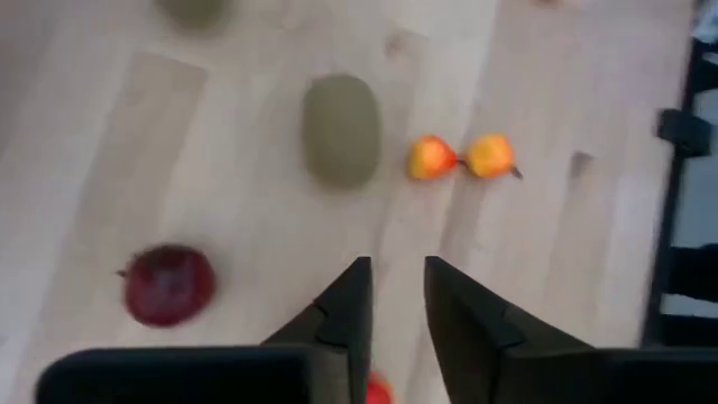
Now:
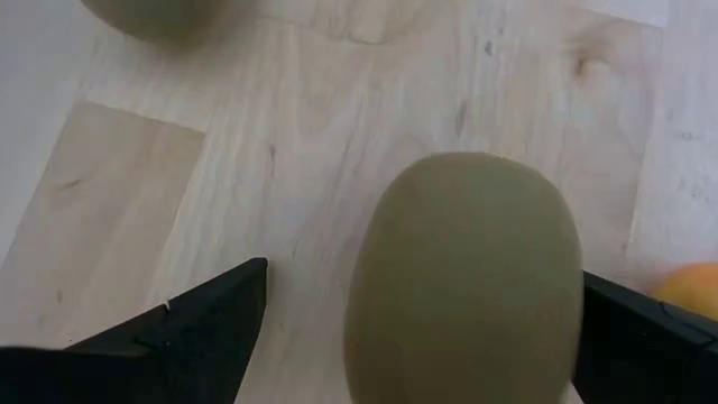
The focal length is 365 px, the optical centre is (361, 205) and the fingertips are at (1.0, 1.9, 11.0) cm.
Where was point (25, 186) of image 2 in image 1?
[109, 95]
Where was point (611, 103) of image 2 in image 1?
[403, 71]
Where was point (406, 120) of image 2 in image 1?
[305, 69]
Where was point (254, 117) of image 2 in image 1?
[230, 65]
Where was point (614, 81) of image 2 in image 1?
[405, 60]
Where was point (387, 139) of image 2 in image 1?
[296, 78]
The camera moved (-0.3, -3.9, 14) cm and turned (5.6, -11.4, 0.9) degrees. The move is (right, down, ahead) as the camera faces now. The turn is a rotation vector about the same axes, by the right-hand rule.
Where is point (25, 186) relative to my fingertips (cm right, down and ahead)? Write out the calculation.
Same point in image 1: (109, 95)
Lens distortion: small
With the camera's turn undone = (109, 95) rotated by (-5.6, 11.4, -0.9) degrees = (207, 145)
Parallax in x = 207 - 25 = 182 px
Pixels from centre = 207 - 361 = -154 px
Depth = (focal length · move right - pixels from centre · move ahead) / parallax = (365 · (-0.3) - (-154) · 14) / 182 = (-109.5 - (-2156)) / 182 = 2046.5 / 182 = 11.2 cm
Right of the camera ≈ -10.5 cm
Down from the camera ≈ -0.6 cm
From the fingertips = (right, down, depth) - fingertips = (-10.5, -0.6, 11.2) - (1.0, 1.9, 11.0) = (-11.5, -2.5, 0.2) cm
Is that point where the fingertips would close? no
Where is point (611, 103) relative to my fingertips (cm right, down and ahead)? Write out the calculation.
Same point in image 1: (403, 71)
Lens distortion: small
With the camera's turn undone = (403, 71) rotated by (-5.6, 11.4, -0.9) degrees = (475, 104)
Parallax in x = 475 - 611 = -136 px
Pixels from centre = 475 - 361 = 114 px
Depth = (focal length · move right - pixels from centre · move ahead) / parallax = (365 · (-0.3) - 114 · 14) / (-136) = (-109.5 - 1596) / (-136) = -1705.5 / (-136) = 12.5 cm
Right of the camera ≈ 8.7 cm
Down from the camera ≈ -3.6 cm
From the fingertips = (right, down, depth) - fingertips = (8.7, -3.6, 12.5) - (1.0, 1.9, 11.0) = (7.7, -5.5, 1.5) cm
Is that point where the fingertips would close? no
